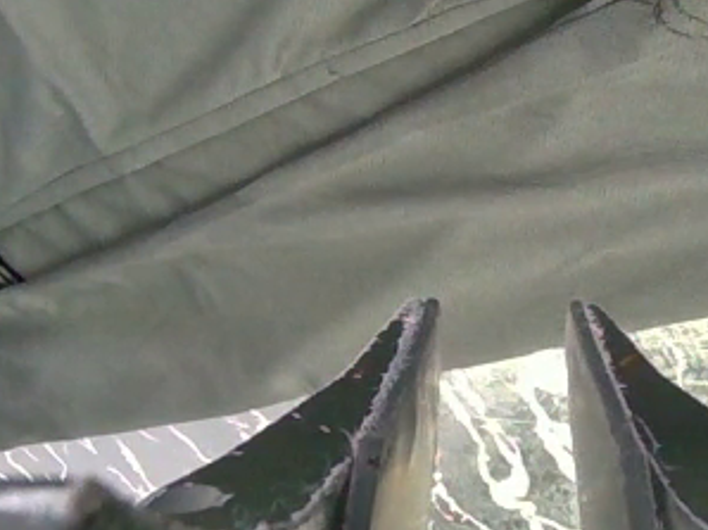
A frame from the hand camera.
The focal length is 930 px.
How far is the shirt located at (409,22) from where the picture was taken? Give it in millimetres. 271 millimetres
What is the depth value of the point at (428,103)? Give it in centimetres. 28.5 centimetres
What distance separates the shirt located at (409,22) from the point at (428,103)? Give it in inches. 1.0 inches
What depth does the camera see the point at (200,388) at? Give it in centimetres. 43.7 centimetres
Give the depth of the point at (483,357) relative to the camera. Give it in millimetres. 338 millimetres
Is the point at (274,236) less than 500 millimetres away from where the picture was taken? yes
